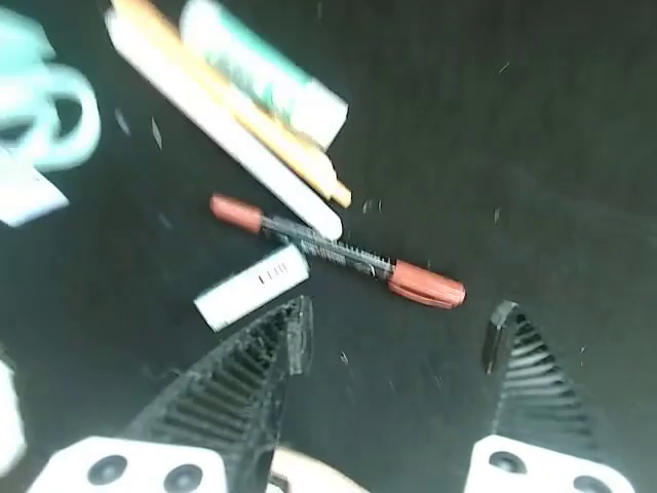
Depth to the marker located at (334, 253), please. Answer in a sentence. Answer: In camera coordinates, the marker located at (334, 253) has a depth of 261 mm.
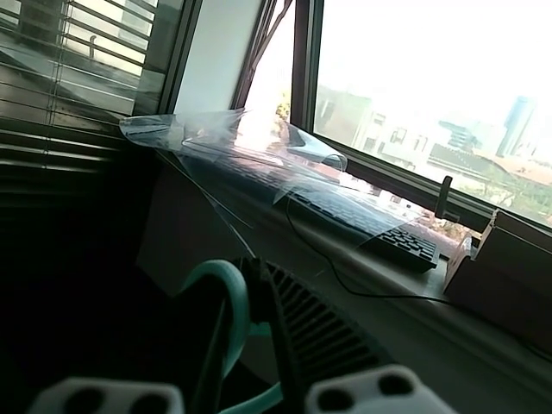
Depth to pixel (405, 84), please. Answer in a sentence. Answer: In camera coordinates, pixel (405, 84) has a depth of 866 mm.
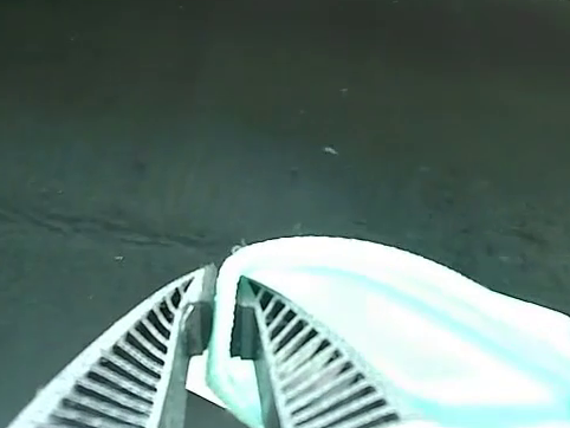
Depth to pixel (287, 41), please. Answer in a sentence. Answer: In camera coordinates, pixel (287, 41) has a depth of 400 mm.
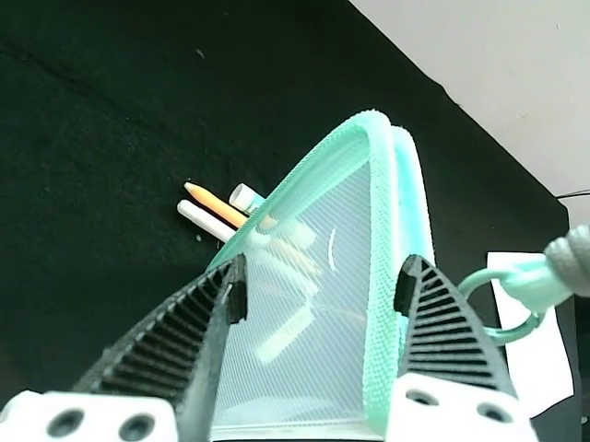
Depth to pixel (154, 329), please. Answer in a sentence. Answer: In camera coordinates, pixel (154, 329) has a depth of 99 mm.
